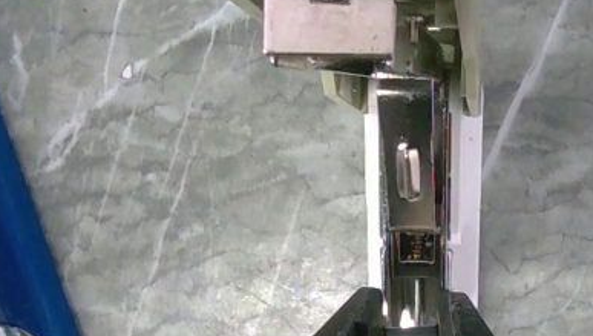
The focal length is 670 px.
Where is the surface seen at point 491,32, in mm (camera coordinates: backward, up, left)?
(-165, 34, -49)

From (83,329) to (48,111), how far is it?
6.6 centimetres

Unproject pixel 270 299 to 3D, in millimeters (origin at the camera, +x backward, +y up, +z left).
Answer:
(-198, -39, 7)

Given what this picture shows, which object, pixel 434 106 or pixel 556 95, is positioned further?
pixel 556 95

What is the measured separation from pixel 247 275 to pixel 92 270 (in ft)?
0.156

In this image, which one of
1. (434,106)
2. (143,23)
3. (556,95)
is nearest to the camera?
(434,106)

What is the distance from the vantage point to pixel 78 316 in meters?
0.217

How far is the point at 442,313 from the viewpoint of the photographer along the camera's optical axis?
0.123 meters

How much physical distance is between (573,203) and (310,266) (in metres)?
0.076

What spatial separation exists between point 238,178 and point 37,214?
0.063 metres

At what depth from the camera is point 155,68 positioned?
19.3 cm

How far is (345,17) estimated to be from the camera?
7.1 cm

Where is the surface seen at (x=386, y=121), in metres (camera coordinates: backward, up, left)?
(-0.130, 0.009, -0.018)

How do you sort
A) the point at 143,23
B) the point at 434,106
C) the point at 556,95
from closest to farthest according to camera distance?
the point at 434,106 < the point at 556,95 < the point at 143,23

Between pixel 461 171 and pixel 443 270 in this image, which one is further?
pixel 461 171

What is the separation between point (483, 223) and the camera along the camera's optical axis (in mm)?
176

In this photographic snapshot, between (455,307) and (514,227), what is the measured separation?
59mm

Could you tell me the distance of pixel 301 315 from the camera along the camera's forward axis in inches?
7.74

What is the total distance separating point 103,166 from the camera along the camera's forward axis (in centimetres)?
20.4

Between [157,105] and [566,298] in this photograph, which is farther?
[157,105]

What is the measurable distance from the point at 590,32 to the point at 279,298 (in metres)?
0.113

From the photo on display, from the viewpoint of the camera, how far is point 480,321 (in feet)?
0.375

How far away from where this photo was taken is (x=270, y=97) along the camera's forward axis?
0.608ft
